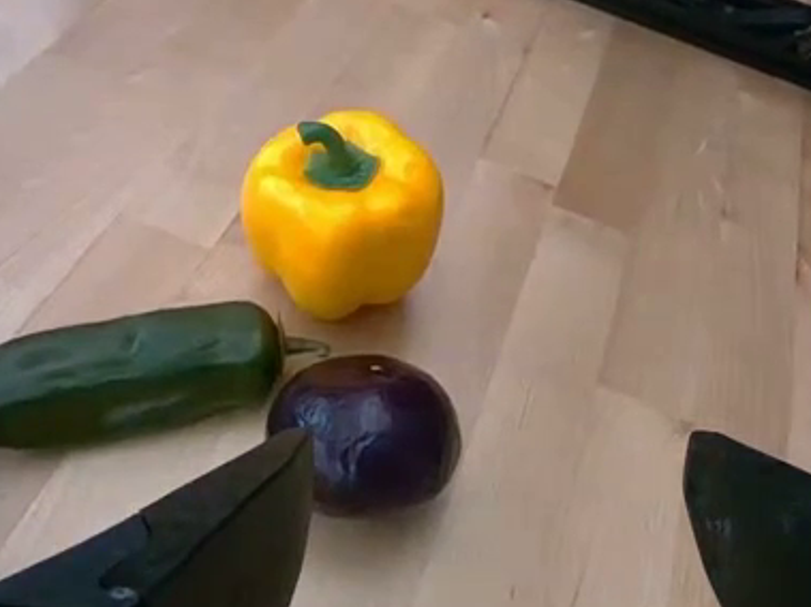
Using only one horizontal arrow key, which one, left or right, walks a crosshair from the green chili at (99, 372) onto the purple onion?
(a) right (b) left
(a)
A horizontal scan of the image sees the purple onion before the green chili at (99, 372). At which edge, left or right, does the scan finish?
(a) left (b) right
(a)
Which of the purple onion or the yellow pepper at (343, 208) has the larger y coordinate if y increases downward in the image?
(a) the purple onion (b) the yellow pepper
(a)
